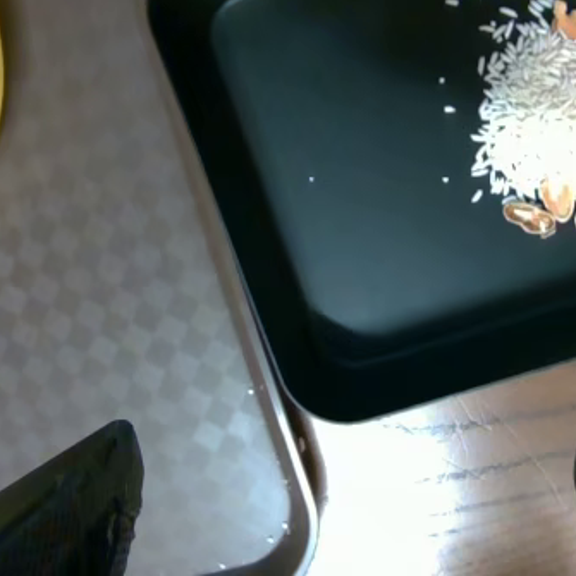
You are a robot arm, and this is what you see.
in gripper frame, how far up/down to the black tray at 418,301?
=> Down by 1.7 inches
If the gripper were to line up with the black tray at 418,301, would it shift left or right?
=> Right
